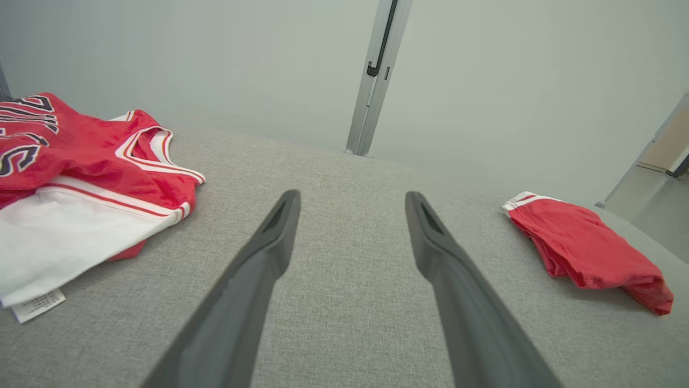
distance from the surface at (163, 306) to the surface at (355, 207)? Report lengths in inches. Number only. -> 8.5
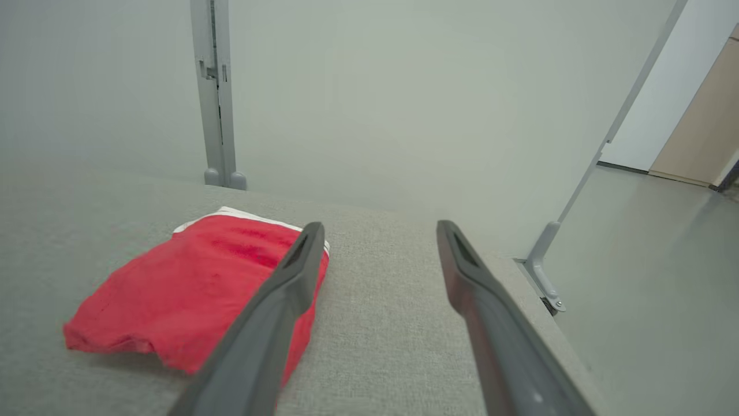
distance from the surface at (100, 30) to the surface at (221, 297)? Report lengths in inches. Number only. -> 30.5
